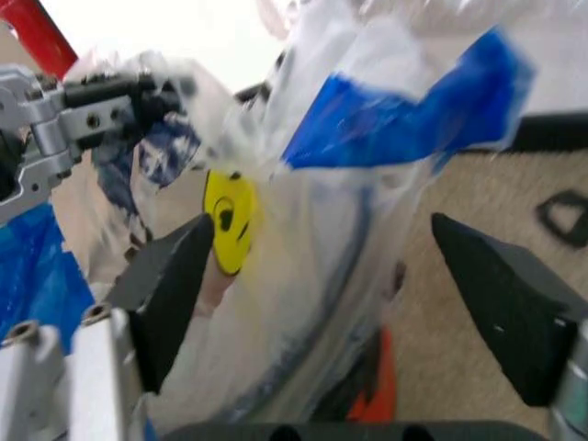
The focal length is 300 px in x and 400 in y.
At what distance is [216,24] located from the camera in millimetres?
523

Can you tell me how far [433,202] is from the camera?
445 mm

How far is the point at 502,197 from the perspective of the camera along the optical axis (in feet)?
1.312

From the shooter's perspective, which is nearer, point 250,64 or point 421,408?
point 421,408

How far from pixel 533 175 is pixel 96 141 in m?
0.494

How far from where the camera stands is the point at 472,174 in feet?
1.424

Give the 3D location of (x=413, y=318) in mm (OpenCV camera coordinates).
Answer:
(161, 92, 380)

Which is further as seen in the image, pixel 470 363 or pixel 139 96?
pixel 470 363

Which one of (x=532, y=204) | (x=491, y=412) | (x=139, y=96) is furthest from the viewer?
(x=532, y=204)

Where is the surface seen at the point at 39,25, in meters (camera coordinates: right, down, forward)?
(-0.621, -0.371, 0.735)

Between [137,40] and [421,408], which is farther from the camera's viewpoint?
[137,40]

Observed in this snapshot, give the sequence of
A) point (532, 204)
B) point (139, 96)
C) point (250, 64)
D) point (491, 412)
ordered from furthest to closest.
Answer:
1. point (250, 64)
2. point (532, 204)
3. point (491, 412)
4. point (139, 96)

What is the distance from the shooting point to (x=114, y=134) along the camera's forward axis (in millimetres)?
149

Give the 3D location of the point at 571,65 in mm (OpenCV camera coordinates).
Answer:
(331, -138, 340)

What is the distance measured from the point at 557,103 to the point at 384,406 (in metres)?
0.354

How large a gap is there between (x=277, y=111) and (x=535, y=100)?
1.289 feet

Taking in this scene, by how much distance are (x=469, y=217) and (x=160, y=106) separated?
41.2 centimetres

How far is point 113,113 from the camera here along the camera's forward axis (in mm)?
145

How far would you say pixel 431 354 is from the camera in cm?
35.1

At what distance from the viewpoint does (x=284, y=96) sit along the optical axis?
0.162 meters

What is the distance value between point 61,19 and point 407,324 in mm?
902

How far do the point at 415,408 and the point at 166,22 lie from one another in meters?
0.634

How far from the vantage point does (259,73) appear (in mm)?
549
